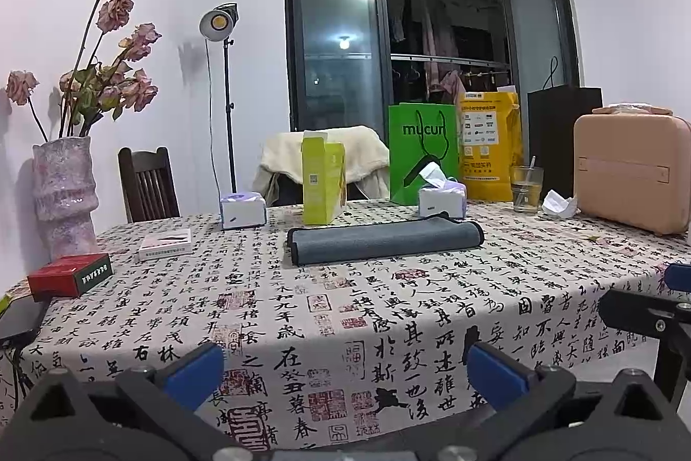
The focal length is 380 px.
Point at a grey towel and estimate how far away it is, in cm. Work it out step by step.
Position in the image: (383, 242)
Opposite edges: (287, 248), (482, 228)
Size in pixels = √((482 − 287)² + (248 − 228)²) = 196 px
True size ≈ 29.6 cm
Distance from the camera = focal length × true size ÷ size in pixels = 380 × 29.6 ÷ 196 = 57.4 cm
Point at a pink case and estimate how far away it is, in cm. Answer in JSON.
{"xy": [638, 171], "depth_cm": 57.8}
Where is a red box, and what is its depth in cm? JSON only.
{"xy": [70, 274], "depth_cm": 42.5}
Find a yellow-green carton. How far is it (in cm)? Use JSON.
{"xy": [323, 184], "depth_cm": 76.9}
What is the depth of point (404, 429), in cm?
36.5
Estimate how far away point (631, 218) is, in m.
0.620
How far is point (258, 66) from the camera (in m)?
2.077
